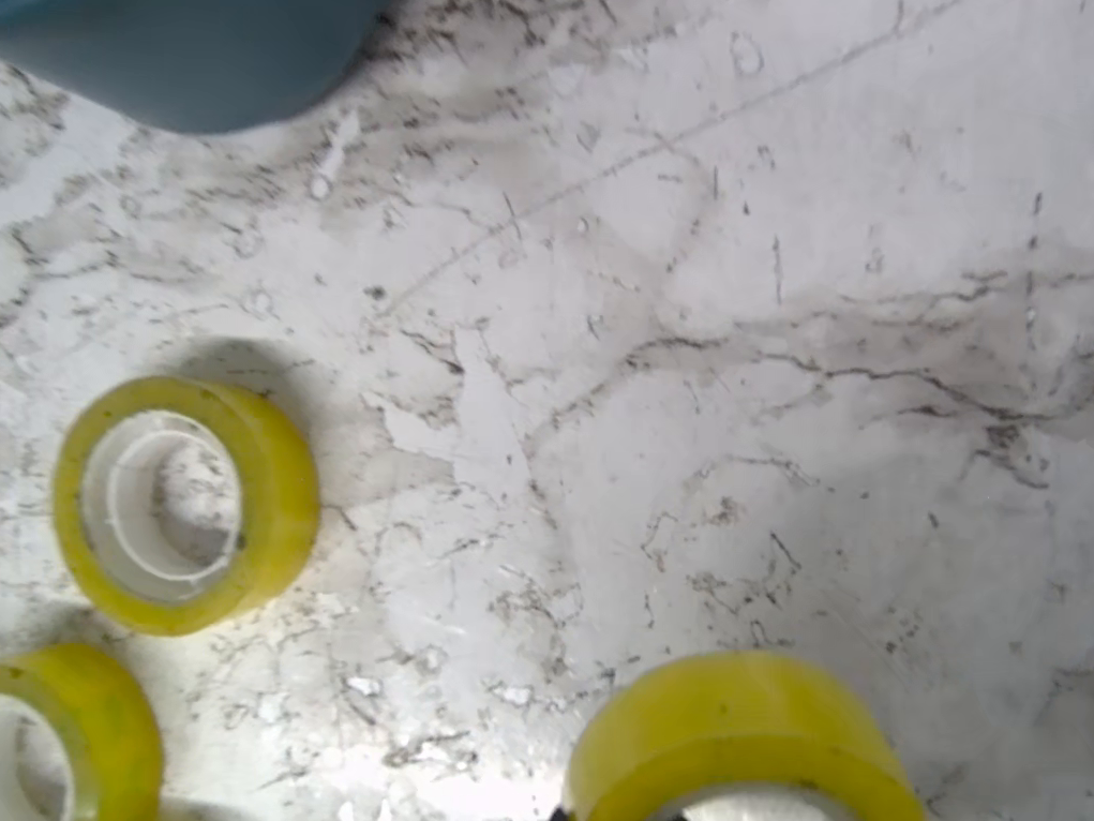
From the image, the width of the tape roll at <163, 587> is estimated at 5.2cm.
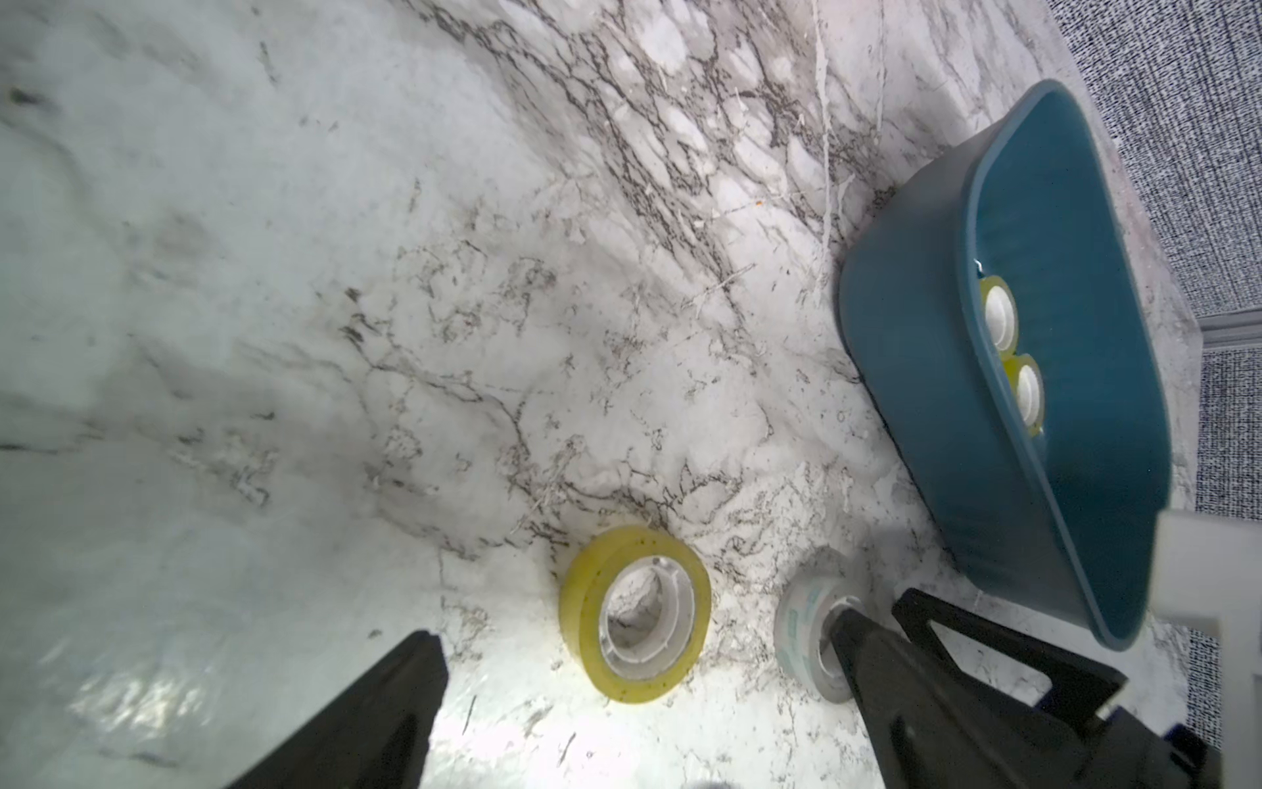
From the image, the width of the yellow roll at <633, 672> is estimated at 4.8cm.
